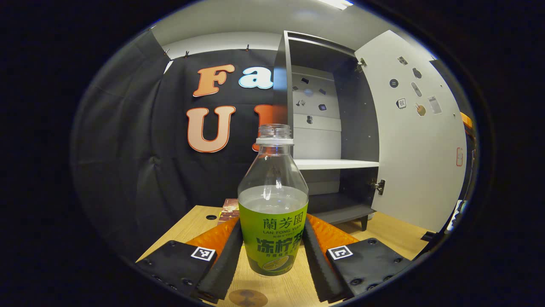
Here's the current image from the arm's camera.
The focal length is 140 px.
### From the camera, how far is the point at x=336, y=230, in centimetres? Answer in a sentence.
Seen from the camera, the point at x=336, y=230 lies at a depth of 9.3 centimetres.

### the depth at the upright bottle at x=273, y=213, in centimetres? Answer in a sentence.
Along the camera's viewing axis, the upright bottle at x=273, y=213 is 9.2 centimetres out.

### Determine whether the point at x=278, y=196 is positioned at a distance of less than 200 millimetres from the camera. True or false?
True

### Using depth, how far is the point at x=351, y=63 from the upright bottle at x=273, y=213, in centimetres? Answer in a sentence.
Measured in 3D, the distance from the point at x=351, y=63 to the upright bottle at x=273, y=213 is 80.2 centimetres.

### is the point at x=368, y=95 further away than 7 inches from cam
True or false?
True

